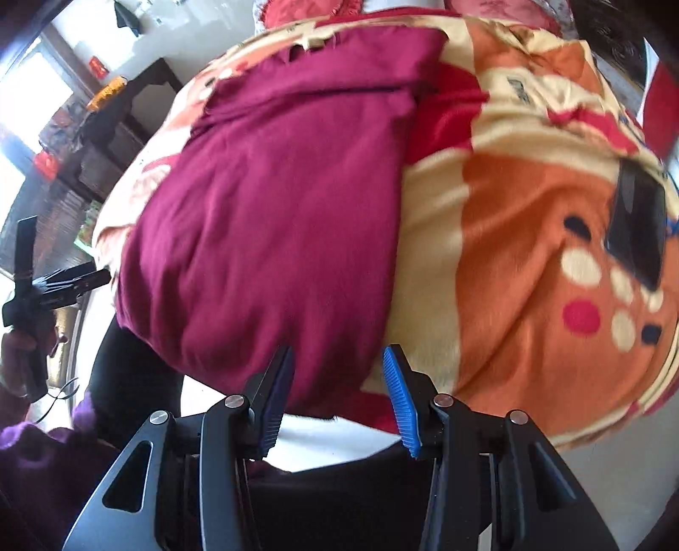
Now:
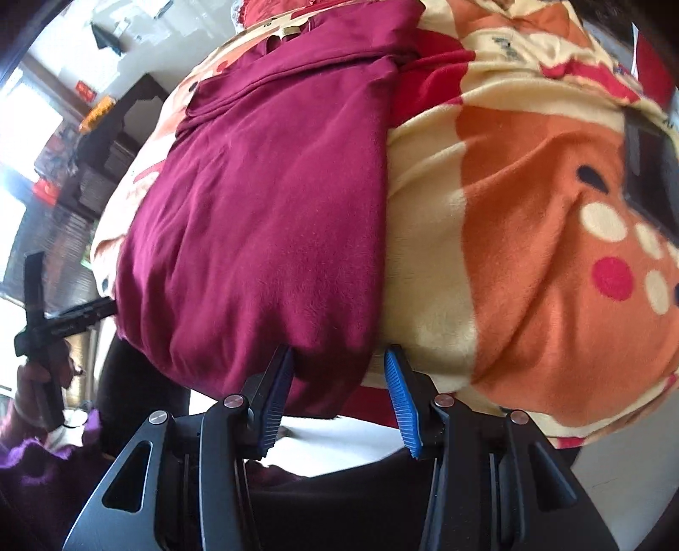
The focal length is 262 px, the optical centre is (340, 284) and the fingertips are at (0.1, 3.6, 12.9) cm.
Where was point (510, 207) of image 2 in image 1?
[500, 249]
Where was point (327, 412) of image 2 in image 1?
[327, 413]
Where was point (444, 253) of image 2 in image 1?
[440, 287]
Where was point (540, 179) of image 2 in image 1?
[530, 226]
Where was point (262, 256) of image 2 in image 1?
[281, 271]
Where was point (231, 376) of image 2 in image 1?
[244, 376]
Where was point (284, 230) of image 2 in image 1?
[305, 252]
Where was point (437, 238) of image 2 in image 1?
[436, 274]
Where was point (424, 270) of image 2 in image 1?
[422, 301]
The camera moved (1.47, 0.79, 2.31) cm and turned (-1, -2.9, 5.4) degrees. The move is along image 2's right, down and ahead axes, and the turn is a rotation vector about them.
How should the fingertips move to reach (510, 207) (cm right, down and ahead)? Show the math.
In image 1: (500, 249)
Lens distortion: too large to triangulate
Estimated depth ~ 11.4 cm
Right of the camera ~ 9.1 cm
Down from the camera ~ -4.1 cm
From the fingertips = (right, down, depth) - fingertips = (9.1, -4.1, 11.4) - (0.1, 3.6, 12.9) = (9.0, -7.7, -1.5) cm
Between the fingers? no
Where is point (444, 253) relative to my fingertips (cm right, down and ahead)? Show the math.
In image 1: (440, 287)
Lens distortion: too large to triangulate
Estimated depth ~ 11.9 cm
Right of the camera ~ 5.0 cm
Down from the camera ~ -1.5 cm
From the fingertips = (right, down, depth) - fingertips = (5.0, -1.5, 11.9) - (0.1, 3.6, 12.9) = (4.9, -5.1, -1.0) cm
Between the fingers? no
